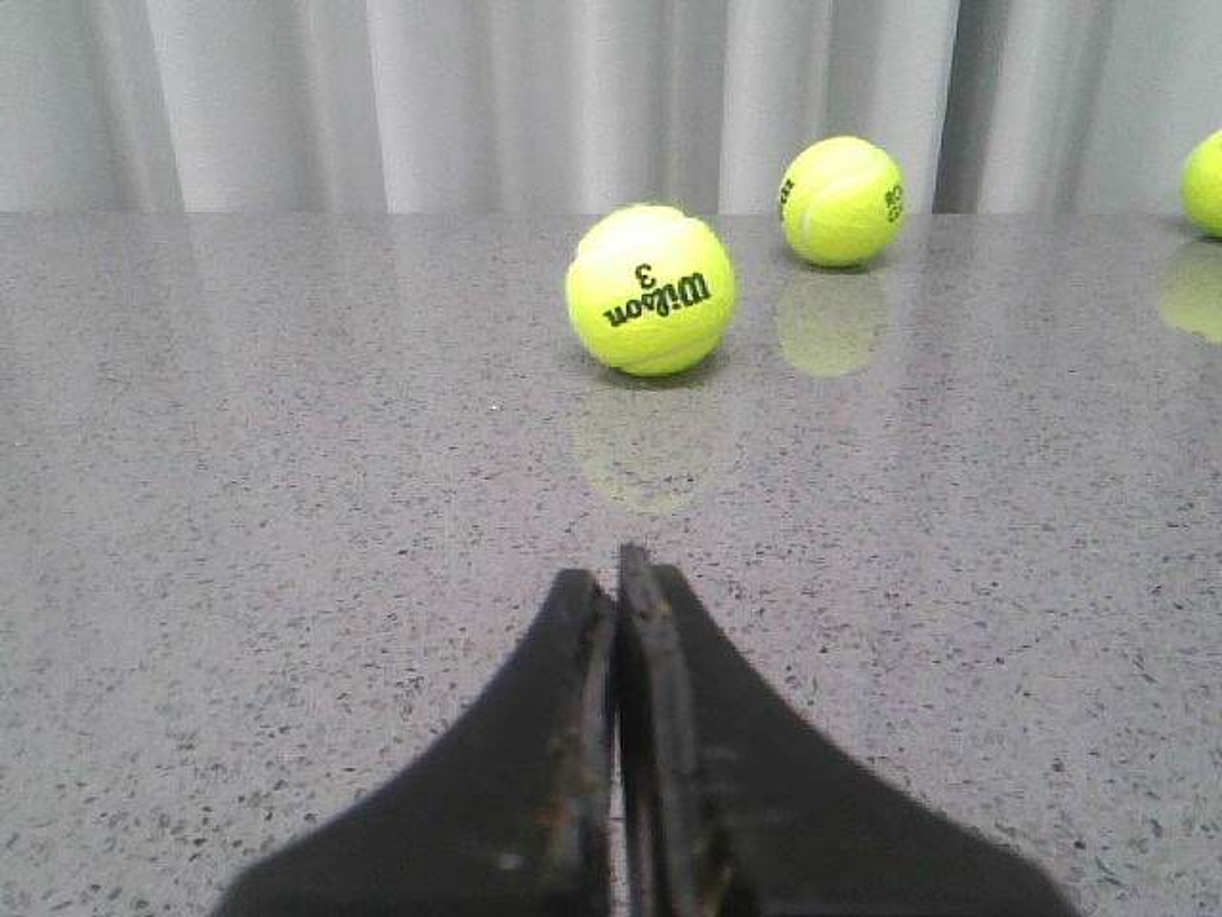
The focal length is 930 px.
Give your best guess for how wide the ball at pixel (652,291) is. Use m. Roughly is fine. 0.06 m
